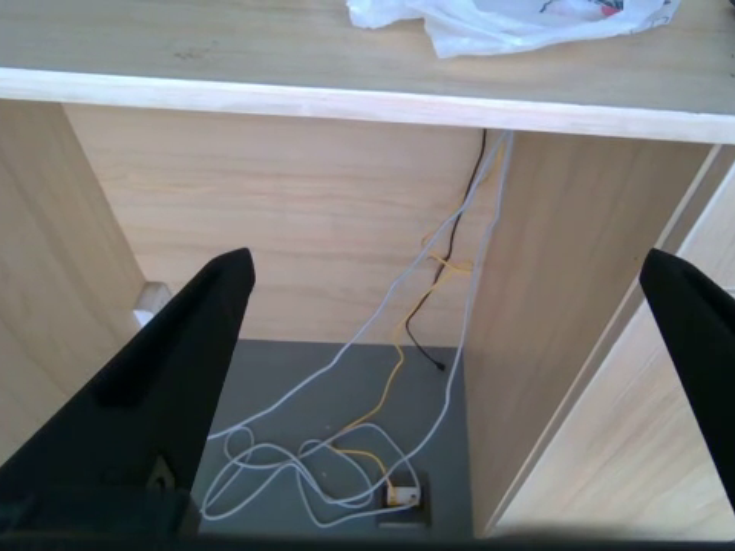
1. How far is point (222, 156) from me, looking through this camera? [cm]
92.1 cm
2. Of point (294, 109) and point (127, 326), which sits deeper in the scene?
point (127, 326)
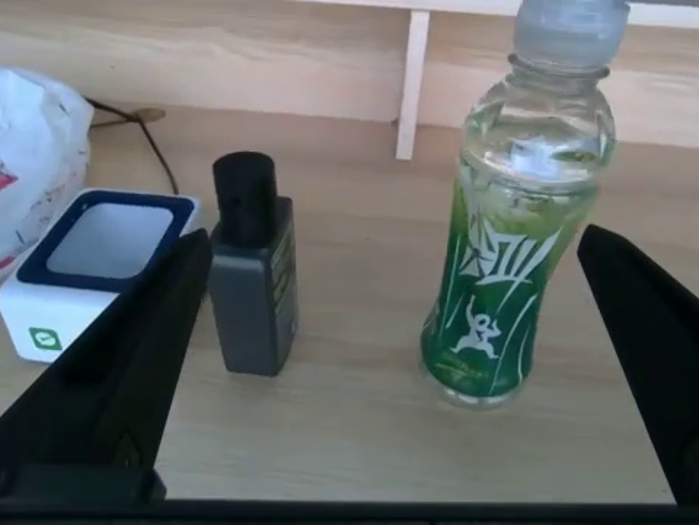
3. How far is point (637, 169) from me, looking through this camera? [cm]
54.4 cm
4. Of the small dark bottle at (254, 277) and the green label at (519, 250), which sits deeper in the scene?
the small dark bottle
